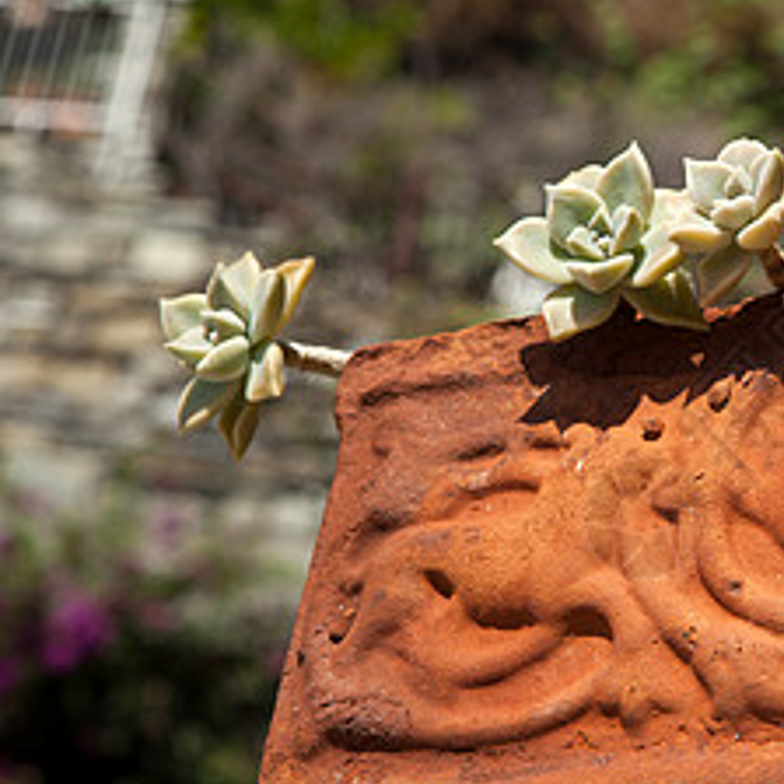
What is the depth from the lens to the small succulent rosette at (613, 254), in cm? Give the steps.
Edge pixels: (609, 160), (703, 328)
Physical size across the line of sight ~ 5.1 cm
Size in the image = sqrt((703 - 609)**2 + (328 - 160)**2) = 193 px
Focal length ~ 3740 px
Depth = focal length * physical size / size in the image = 3740 * 5.1 / 193 = 98.8 cm
